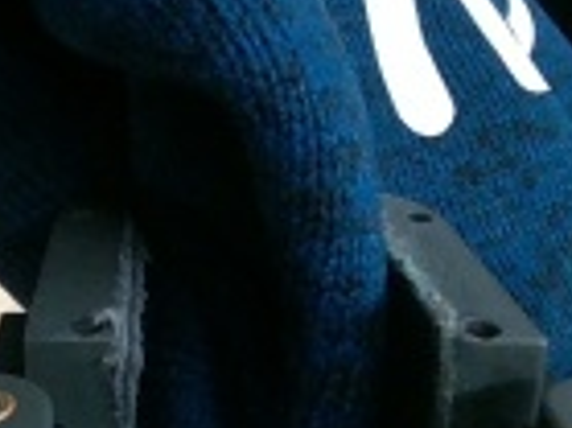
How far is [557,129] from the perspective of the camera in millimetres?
160

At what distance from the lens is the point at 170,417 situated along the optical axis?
0.092m

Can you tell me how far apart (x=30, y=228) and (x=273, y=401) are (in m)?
0.037

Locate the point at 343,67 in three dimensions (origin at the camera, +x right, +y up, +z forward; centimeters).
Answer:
(0.5, 1.4, 8.7)

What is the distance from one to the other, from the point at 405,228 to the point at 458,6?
0.074m

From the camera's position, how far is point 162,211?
96mm

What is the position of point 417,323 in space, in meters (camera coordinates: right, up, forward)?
(0.011, -0.010, 0.082)

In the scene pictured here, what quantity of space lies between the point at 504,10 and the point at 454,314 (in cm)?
11.9

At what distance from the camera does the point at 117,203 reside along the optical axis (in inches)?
3.99

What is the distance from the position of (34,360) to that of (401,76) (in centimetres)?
7.9

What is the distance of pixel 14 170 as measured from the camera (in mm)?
101

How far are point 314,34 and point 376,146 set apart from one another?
41mm

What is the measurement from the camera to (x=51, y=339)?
0.243 ft

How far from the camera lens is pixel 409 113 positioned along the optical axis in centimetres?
13.2

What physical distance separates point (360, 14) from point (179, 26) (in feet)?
0.189

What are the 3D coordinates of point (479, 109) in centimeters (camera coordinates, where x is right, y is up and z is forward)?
(3.0, 1.7, 14.6)

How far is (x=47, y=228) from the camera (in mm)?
105

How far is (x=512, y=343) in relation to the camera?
3.02 inches
